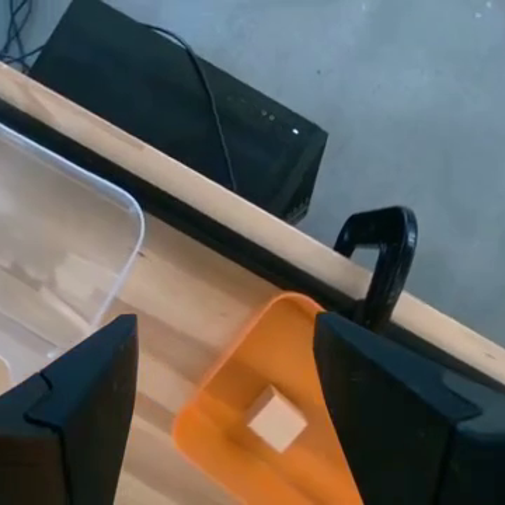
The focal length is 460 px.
is the wood block @ (278, 422) left of the jaws Answer: No
How far to the side of the end effector does the orange bin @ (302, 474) lie? Answer: 3.1 in to the right
Tell me how much farther the gripper must advance to line up with the orange bin. Answer: Around 6.7 in
What distance along the pointing axis separates the jaws from the wood block @ (278, 422)? Answer: Around 6.8 in
